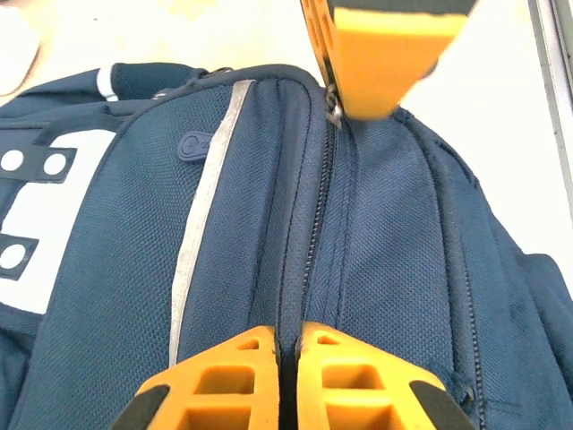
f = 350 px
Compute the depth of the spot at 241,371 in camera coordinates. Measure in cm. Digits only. 7.1
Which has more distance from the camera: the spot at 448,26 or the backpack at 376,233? backpack at 376,233
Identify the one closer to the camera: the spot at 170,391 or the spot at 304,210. spot at 170,391
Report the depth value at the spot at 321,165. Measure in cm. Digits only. 10.2
